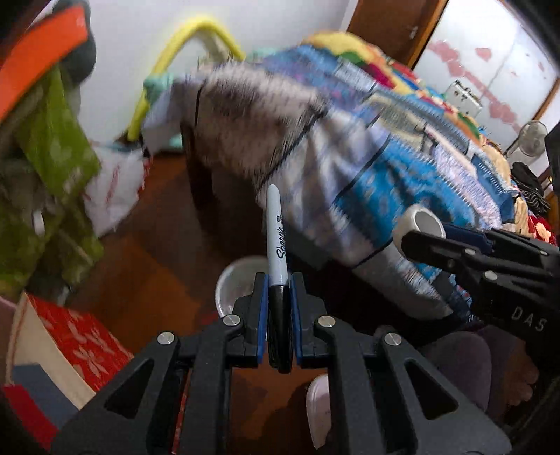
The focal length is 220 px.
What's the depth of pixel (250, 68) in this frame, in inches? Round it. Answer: 13 in
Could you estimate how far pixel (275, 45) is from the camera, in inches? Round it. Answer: 49 in
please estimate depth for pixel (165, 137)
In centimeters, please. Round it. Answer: 41 cm
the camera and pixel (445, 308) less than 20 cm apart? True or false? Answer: false
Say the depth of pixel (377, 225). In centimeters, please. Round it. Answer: 33 cm
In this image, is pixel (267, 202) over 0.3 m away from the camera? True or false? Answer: false
